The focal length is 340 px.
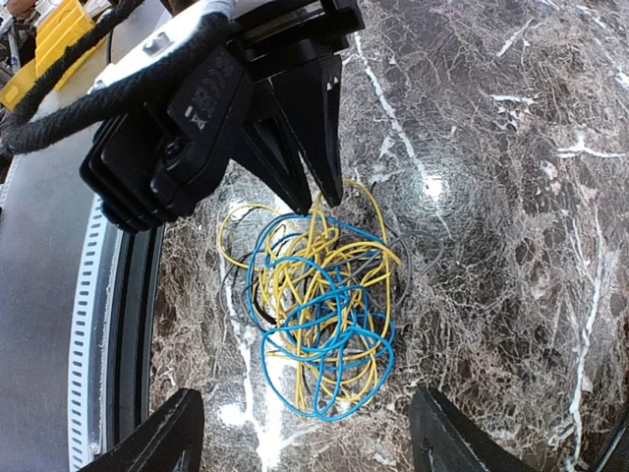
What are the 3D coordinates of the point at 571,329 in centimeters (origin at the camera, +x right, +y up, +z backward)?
(17.6, -6.1, -16.9)

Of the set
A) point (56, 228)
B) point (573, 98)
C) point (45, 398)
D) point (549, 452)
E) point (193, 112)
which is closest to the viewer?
point (193, 112)

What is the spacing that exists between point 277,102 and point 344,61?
206mm

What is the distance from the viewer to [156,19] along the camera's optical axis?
45.6 cm

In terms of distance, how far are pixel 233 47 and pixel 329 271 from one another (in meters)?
0.16

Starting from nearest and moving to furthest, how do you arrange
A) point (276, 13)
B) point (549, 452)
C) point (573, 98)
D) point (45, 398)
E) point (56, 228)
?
point (276, 13), point (549, 452), point (573, 98), point (45, 398), point (56, 228)

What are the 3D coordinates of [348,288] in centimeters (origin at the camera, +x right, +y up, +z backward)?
(2.8, -3.3, -21.4)

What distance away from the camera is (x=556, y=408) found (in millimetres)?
157

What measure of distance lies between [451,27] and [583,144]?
171 millimetres

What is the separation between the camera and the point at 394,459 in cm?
18.1

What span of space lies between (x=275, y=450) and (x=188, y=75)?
234mm

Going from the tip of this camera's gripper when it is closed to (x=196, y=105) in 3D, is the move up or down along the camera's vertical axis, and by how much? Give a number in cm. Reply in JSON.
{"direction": "up", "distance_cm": 8.0}

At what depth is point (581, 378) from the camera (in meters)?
0.16

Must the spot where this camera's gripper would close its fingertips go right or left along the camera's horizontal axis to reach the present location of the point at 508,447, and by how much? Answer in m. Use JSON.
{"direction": "right", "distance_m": 0.040}

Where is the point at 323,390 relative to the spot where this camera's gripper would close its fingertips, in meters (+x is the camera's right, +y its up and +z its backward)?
(0.012, -0.051, -0.117)

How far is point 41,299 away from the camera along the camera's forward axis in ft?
1.08

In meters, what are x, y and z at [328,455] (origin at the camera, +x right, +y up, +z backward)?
(0.016, -0.147, -0.194)

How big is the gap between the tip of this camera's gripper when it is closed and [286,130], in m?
0.12

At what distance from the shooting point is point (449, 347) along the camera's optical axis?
19.4cm

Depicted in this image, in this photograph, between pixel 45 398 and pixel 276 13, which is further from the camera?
pixel 45 398

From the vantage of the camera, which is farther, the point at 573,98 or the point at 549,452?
the point at 573,98

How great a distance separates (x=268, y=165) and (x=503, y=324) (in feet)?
0.57

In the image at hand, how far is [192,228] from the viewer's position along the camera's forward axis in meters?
0.28

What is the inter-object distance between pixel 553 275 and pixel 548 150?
3.86 inches

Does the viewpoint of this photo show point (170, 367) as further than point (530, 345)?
Yes

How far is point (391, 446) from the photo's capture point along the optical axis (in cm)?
18.5

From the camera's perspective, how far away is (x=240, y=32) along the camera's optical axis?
0.373 feet
